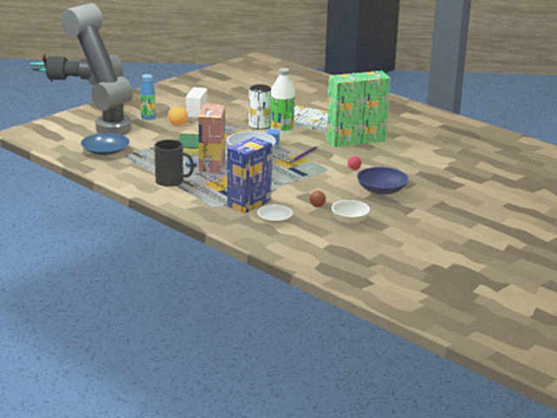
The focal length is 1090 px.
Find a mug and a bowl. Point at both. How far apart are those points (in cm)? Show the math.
Mug: pixel (171, 163), depth ≈ 286.0 cm
Bowl: pixel (350, 211), depth ≈ 276.2 cm
Gap across the image ≈ 47.9 cm
Depth gap = 286.0 - 276.2 = 9.8 cm
Total distance = √(gap across the image² + depth gap²) = √(47.9² + 9.8²) = 48.9 cm
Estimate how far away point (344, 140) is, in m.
3.159
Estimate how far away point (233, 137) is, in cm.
311.1
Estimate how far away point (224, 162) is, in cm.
303.2
